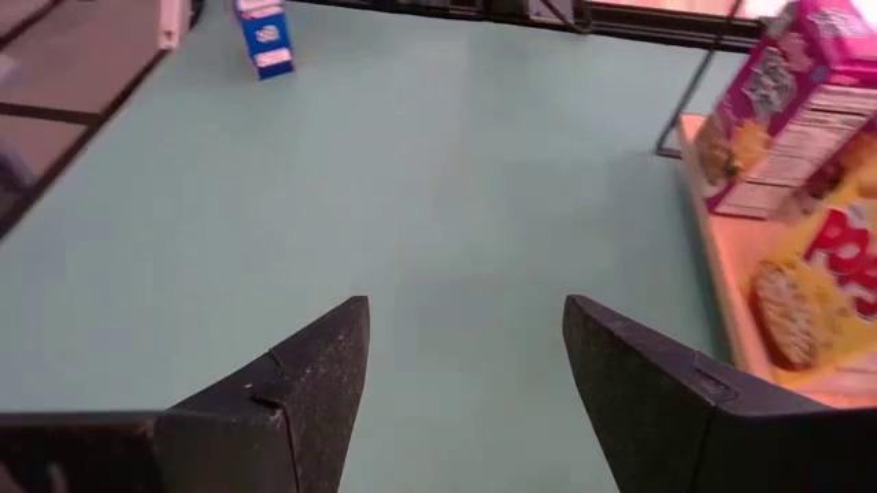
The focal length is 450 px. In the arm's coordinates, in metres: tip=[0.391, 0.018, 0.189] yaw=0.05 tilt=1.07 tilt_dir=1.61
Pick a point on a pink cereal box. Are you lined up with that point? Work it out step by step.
Pink cereal box: at (796, 104)
Spot straight below the gripper: (444, 489)
Error right in the picture: about 0.195 m
Error up in the picture: about 0.167 m
Picture right, in the arm's axes = (cos(yaw), sin(yaw)) = (cos(0.05), sin(0.05)) = (0.999, 0.050)
Picture up, in the arm's axes = (-sin(yaw), cos(yaw)) = (-0.050, 0.999)
Move = error right * picture right + error up * picture up = 0.195 * (0.999, 0.050) + 0.167 * (-0.050, 0.999) = (0.186, 0.177) m
Target = tip + move = (0.391, 0.018) + (0.186, 0.177) = (0.577, 0.195) m
Distance to move = sqrt(0.186^2 + 0.177^2) = 0.257 m
Lined up (within 0.02 m)? 0.257 >= 0.02, so no
